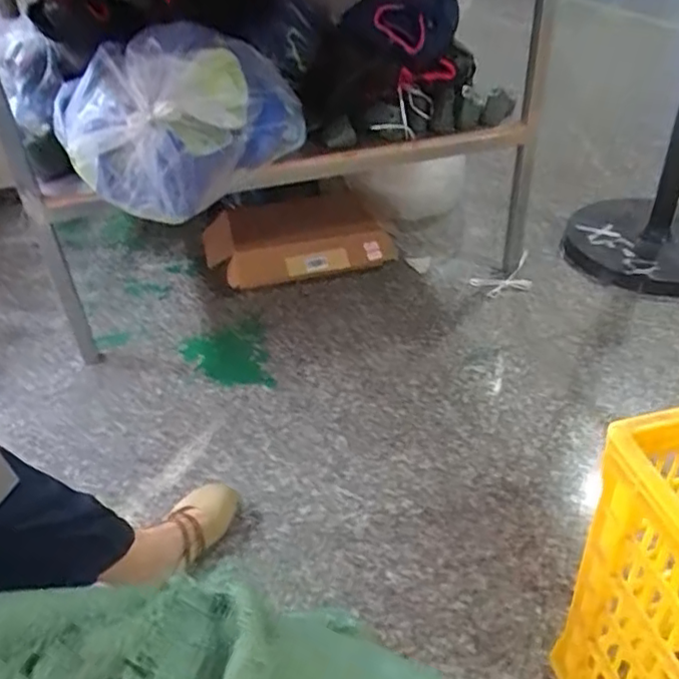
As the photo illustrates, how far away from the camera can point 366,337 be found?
133.9 centimetres

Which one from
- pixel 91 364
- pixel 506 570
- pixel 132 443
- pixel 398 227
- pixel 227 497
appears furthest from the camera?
pixel 398 227

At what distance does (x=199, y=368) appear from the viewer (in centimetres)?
129.3

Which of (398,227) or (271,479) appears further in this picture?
(398,227)

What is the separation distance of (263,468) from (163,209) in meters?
0.471

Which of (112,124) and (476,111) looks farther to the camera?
(476,111)

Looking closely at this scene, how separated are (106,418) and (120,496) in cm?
19.6

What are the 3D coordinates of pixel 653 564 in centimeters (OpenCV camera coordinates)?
(26.5, 19.0, 53.6)

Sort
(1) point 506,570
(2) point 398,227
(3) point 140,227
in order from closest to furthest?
(1) point 506,570 → (2) point 398,227 → (3) point 140,227

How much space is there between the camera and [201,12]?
1.417 metres

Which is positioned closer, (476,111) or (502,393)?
(502,393)

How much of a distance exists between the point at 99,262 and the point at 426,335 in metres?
0.907

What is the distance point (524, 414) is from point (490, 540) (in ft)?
0.929

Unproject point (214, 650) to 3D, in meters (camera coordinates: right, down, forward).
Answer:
(-0.106, 0.262, 0.541)

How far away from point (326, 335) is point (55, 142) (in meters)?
0.643

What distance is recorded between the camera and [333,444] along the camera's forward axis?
3.657 feet

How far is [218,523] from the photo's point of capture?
36.81 inches

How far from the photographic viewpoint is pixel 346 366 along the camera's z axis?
1.269 m

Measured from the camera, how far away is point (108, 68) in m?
1.059

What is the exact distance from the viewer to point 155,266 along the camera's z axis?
1.659m

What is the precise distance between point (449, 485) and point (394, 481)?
89 millimetres

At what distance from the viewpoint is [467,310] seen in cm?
140.7

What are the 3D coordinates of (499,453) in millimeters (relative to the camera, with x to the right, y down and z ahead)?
(274, 195, 1079)
